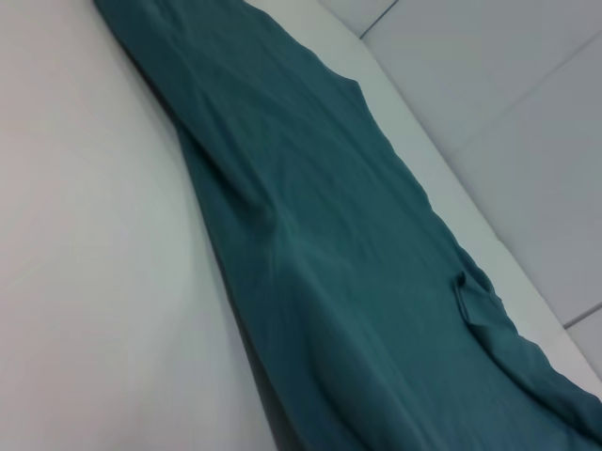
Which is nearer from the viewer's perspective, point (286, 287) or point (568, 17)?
point (286, 287)

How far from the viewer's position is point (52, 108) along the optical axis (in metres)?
0.29

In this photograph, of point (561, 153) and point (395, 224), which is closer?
point (395, 224)

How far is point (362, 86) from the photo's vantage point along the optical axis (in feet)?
3.20

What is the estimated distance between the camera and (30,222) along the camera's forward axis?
23.5cm

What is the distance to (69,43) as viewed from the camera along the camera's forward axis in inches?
13.80

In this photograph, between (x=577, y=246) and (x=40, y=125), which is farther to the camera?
(x=577, y=246)

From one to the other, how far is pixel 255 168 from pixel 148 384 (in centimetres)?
20.4

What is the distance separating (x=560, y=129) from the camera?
1.01 m

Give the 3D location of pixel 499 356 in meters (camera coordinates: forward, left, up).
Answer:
(0.545, -0.193, -0.120)

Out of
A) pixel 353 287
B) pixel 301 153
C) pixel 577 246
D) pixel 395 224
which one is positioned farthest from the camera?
pixel 577 246

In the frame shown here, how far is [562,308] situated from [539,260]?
0.09 metres

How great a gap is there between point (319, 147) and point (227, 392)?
0.34 metres

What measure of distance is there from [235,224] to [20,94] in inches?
5.19

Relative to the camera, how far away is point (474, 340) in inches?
21.32

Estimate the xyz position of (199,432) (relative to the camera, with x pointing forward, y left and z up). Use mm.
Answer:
(239, 39, -84)

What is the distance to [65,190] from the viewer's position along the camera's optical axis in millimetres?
263

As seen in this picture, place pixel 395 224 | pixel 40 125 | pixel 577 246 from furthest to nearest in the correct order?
1. pixel 577 246
2. pixel 395 224
3. pixel 40 125

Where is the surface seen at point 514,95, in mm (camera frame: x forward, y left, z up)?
(1080, -409, 252)

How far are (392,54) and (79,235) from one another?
1.14m

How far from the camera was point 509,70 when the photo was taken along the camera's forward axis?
43.24 inches

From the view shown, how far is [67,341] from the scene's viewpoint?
21.7 centimetres

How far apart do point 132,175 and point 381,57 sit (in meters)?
1.08
